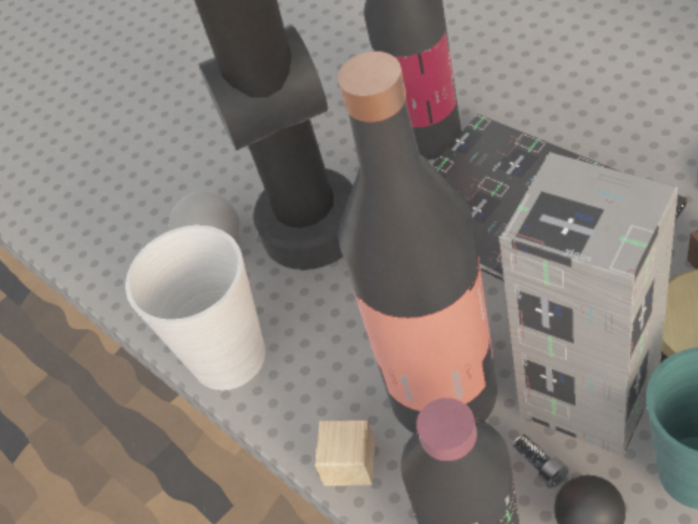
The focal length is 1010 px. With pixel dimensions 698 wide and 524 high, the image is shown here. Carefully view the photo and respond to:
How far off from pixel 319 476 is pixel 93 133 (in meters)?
0.43

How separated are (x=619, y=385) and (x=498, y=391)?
127 millimetres

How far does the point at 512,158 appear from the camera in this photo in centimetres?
81.6

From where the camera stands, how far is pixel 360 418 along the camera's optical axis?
2.330 feet

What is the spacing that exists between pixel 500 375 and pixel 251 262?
0.23 metres

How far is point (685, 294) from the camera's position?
2.231ft

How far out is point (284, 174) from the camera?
73.3 centimetres

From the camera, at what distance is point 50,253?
2.834ft

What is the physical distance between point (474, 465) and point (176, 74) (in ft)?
1.89

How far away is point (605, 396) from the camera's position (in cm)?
60.5

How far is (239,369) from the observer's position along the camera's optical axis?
72.8 centimetres

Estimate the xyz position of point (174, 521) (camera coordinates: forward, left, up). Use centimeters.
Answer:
(164.1, 28.3, -42.2)

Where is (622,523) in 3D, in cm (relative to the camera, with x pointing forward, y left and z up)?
(60.4, -16.3, -15.6)

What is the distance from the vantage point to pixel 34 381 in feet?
6.13

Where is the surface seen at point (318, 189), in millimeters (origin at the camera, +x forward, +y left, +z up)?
(758, 23, 54)

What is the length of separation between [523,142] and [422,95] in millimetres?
98

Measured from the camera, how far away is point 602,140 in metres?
0.82
